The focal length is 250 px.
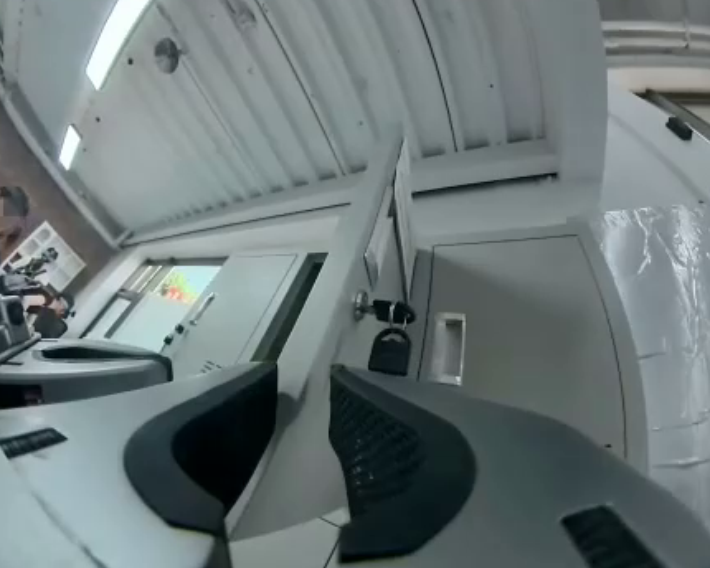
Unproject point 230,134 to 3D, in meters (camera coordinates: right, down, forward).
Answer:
(-0.884, -1.082, 1.444)

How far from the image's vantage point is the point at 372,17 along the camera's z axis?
78.7cm

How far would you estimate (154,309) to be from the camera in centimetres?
215.2

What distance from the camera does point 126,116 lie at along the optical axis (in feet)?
4.513

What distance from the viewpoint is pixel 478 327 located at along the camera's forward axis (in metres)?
0.337

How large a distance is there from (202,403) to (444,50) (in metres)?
1.458

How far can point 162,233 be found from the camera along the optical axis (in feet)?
8.220

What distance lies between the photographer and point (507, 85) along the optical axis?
91.8 centimetres

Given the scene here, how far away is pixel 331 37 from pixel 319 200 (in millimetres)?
963

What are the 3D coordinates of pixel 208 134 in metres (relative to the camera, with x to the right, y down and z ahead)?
(-1.096, -1.135, 1.464)

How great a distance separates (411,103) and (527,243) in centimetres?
113.0

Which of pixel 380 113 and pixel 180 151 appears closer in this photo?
pixel 380 113

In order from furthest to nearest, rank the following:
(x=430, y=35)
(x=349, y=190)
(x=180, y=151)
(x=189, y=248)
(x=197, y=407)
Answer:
(x=189, y=248)
(x=180, y=151)
(x=349, y=190)
(x=430, y=35)
(x=197, y=407)

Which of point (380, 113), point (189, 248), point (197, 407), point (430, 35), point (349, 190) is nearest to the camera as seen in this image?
point (197, 407)

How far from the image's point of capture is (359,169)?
1.499m

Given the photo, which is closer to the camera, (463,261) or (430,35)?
(463,261)

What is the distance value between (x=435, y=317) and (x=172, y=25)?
6.837 feet

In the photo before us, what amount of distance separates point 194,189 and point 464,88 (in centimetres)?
238.4

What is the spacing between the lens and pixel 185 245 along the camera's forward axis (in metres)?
2.332

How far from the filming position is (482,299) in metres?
0.359

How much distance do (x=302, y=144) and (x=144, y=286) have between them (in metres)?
2.853

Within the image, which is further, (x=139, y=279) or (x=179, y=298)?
(x=139, y=279)

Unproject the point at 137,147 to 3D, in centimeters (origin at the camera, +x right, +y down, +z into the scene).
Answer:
(-217.8, -133.6, 167.1)
